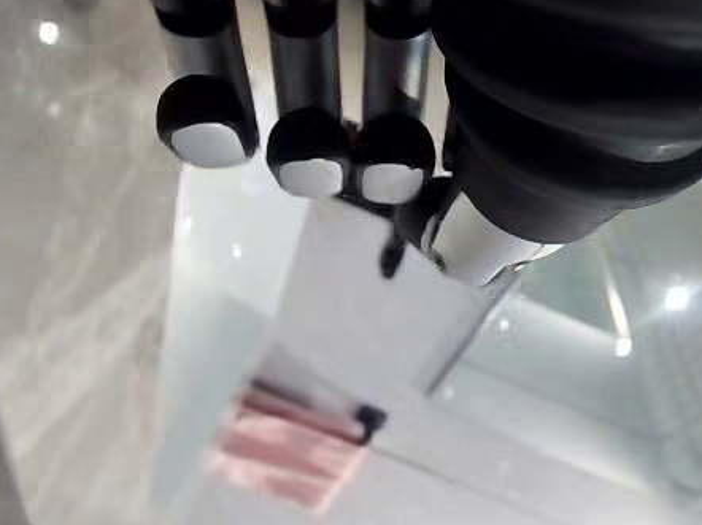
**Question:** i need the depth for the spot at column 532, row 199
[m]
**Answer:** 0.072 meters.

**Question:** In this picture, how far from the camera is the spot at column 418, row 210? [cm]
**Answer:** Close to 11.5 centimeters.

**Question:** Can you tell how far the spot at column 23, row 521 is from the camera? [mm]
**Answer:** I'd say 173 millimeters.

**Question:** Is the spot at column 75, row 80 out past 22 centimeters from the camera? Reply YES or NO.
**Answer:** NO

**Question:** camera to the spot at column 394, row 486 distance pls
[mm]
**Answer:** The camera is 1029 millimeters from the spot at column 394, row 486.

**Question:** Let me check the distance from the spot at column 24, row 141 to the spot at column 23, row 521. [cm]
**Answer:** I get 15.0 centimeters.

